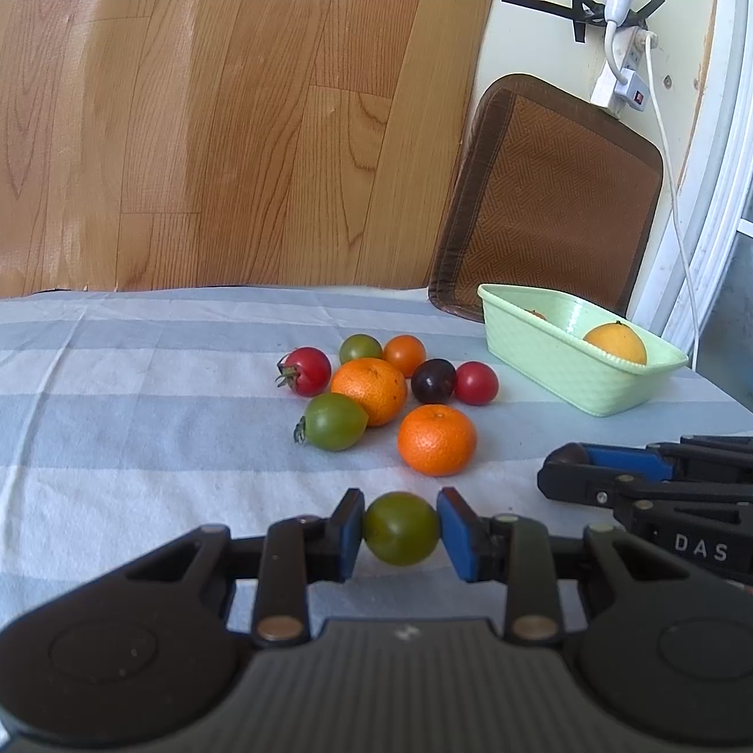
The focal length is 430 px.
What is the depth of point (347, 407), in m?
0.21
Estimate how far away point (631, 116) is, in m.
0.47
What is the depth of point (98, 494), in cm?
14.6
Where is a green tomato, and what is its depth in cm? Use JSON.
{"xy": [400, 528], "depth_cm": 13.7}
